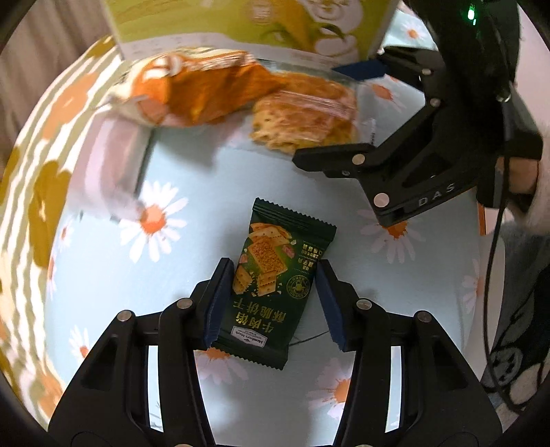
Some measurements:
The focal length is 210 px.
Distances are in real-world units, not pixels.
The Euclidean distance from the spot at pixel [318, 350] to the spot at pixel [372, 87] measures 26.6 centimeters.
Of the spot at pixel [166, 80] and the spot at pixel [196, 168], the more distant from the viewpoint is the spot at pixel [196, 168].
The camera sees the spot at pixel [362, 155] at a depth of 10.0 centimeters.
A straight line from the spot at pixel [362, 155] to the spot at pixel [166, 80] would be 11.0 centimeters long.
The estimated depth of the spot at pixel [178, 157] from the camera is 15.3 centimeters.
